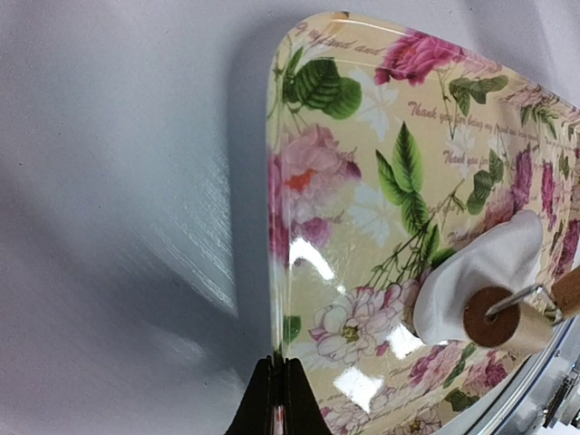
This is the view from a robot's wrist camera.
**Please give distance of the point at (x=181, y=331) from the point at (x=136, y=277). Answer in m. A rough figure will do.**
0.02

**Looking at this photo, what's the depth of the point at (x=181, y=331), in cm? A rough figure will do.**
9

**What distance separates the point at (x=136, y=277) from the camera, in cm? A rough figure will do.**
8

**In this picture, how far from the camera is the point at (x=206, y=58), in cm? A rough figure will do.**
8

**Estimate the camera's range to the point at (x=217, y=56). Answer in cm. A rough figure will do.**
8

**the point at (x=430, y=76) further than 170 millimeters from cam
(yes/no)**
no

